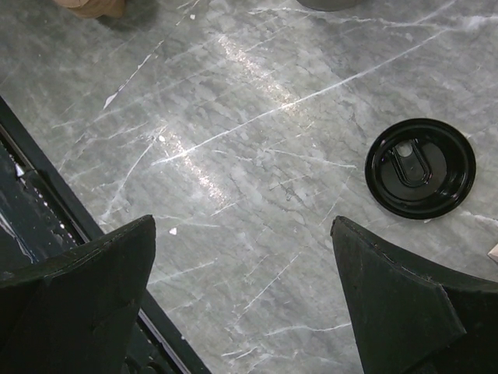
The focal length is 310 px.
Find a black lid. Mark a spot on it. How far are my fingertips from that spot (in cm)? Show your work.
Where the fingertips would meet: pixel (243, 223), depth ≈ 14.9 cm
Black lid: pixel (421, 161), depth ≈ 28.2 cm
Forward = object depth - fingertip depth = 28.2 - 14.9 = 13.3 cm
Right of the fingertips ≈ 16.0 cm
Down from the fingertips ≈ -4.0 cm
Distance = √(forward² + right² + down²) = √(13.3² + 16.0² + (-4.0)²) = 21.2 cm
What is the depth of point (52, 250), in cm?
38.6
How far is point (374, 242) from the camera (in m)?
0.106
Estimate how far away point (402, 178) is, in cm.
28.8
